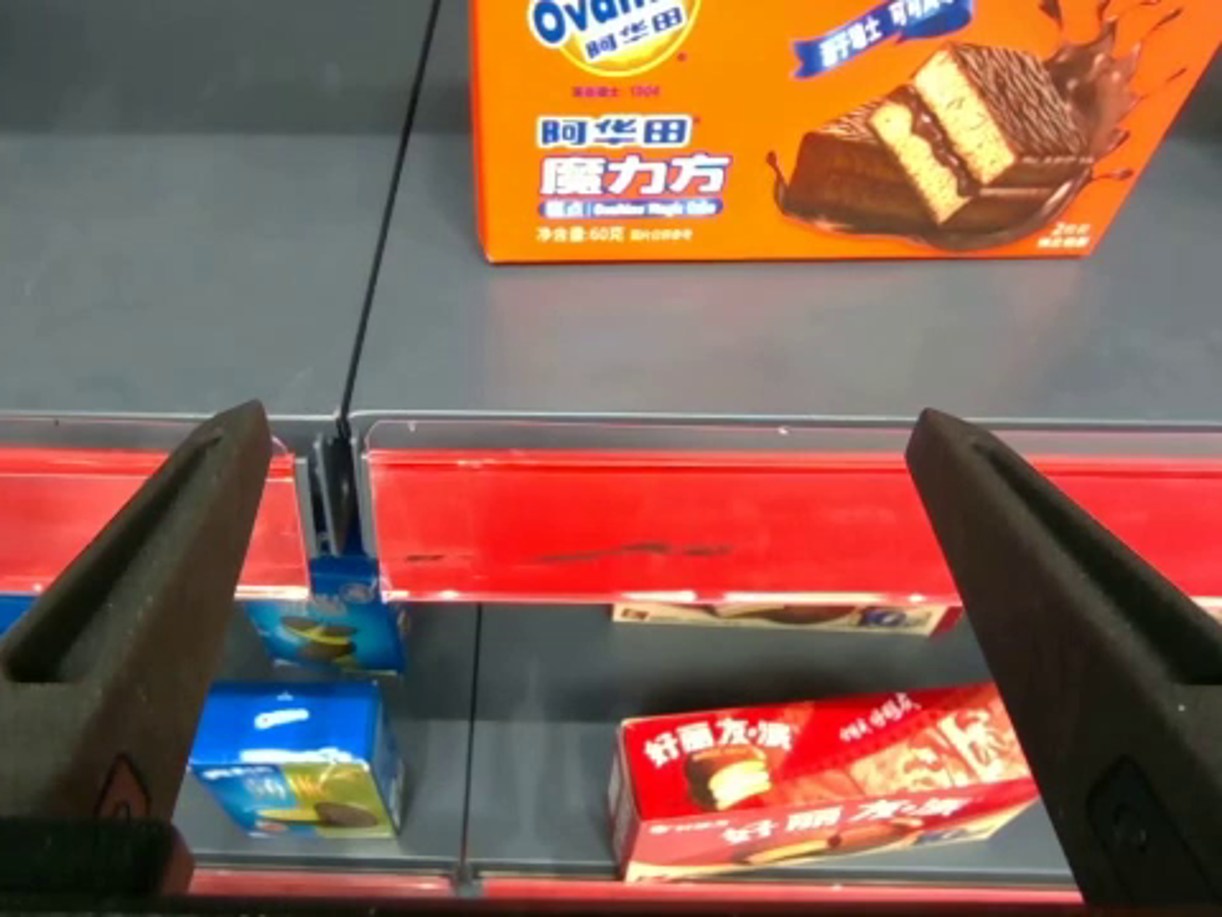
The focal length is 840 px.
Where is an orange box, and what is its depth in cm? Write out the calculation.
Location: (821, 128)
Edge pixels: (474, 132), (1164, 132)
Apparent size = 1164 − 474 = 690 px
Physical size ≈ 17.7 cm
Distance = focal length × physical size / apparent size = 840 × 17.7 / 690 = 21.5 cm
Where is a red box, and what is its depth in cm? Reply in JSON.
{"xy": [843, 780], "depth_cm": 42.7}
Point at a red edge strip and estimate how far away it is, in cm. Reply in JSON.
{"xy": [747, 520], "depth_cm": 20.5}
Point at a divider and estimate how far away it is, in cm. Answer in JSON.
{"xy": [337, 485], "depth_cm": 21.1}
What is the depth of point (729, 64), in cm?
19.9
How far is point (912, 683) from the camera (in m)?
0.545
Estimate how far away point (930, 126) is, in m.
0.211
